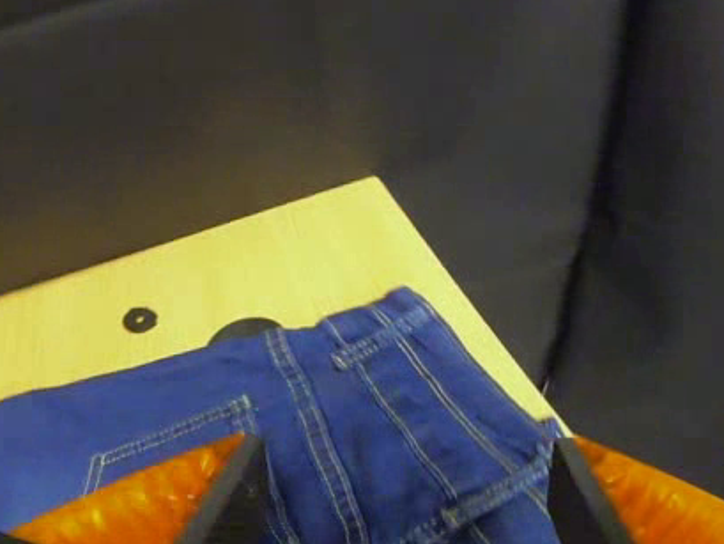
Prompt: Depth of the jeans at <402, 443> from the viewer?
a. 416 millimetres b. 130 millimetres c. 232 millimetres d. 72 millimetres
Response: c.

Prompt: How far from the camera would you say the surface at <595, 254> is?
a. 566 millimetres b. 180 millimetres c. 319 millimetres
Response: a.

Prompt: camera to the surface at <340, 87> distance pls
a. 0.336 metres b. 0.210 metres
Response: a.

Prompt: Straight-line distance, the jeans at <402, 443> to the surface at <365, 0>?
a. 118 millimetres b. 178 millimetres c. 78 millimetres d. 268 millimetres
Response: d.

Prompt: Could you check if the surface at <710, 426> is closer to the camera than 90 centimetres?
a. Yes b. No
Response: a.

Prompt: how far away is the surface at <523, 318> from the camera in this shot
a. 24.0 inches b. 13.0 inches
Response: a.

